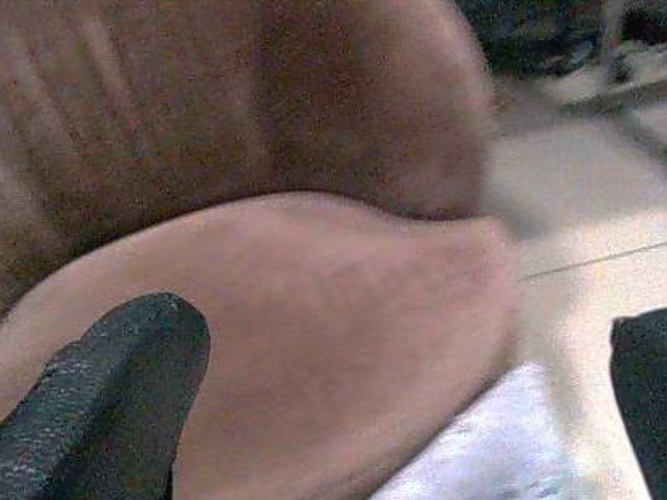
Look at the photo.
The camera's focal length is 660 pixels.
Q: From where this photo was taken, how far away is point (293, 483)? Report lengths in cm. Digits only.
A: 55.4
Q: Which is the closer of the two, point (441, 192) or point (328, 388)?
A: point (328, 388)
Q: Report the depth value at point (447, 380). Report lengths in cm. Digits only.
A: 61.6
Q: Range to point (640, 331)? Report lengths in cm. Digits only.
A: 9.4
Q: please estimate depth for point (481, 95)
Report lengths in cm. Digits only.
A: 76.3
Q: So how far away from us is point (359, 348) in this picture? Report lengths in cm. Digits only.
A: 64.4
